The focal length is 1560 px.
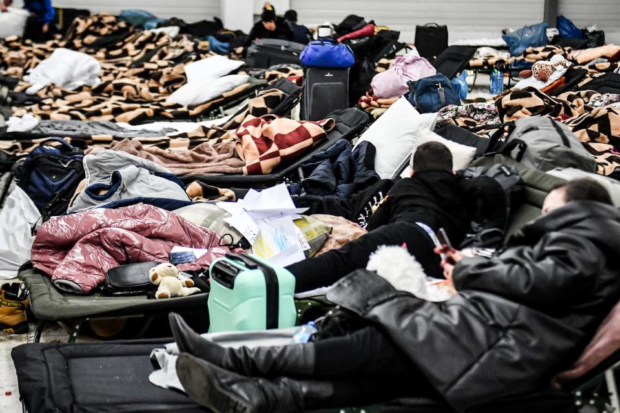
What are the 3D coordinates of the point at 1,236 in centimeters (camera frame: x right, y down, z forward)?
(-184, 18, 926)

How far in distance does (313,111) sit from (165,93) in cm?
436

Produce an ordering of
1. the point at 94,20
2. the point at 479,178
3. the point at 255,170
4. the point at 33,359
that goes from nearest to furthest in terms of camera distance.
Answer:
the point at 33,359
the point at 479,178
the point at 255,170
the point at 94,20

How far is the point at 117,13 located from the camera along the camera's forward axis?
24328mm

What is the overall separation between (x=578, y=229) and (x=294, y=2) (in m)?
20.1

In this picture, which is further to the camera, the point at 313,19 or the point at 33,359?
the point at 313,19

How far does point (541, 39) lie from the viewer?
2080cm

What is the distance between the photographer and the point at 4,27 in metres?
21.5

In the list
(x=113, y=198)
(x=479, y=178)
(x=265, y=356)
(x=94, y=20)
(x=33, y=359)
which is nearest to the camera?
(x=265, y=356)

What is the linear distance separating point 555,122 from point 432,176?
1.10m

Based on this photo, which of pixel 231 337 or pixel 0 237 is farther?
pixel 0 237

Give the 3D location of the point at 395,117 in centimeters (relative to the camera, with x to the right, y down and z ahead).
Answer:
(55, -57, 1001)

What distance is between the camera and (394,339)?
188 inches

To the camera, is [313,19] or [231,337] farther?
[313,19]

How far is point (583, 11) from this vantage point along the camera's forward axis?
24906mm

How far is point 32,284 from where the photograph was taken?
7125mm

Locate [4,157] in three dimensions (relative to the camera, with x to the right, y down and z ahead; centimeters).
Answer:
(-227, -36, 1154)

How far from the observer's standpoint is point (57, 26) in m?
22.5

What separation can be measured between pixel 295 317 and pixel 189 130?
799cm

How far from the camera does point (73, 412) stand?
5.13 m

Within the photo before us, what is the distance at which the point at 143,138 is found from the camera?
12578mm

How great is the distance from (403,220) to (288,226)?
1.25 m

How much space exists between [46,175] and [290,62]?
352 inches
